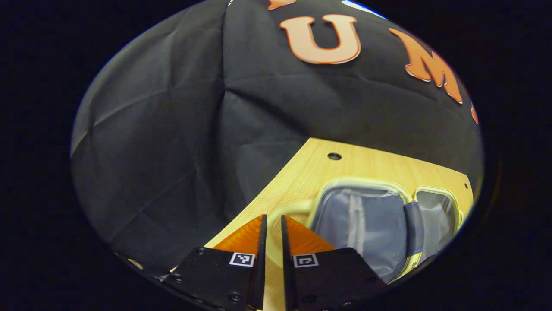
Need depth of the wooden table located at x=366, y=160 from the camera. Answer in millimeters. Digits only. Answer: 468
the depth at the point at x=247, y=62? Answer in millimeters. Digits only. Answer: 485
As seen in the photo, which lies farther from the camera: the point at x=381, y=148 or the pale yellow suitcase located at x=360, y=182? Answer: point at x=381, y=148
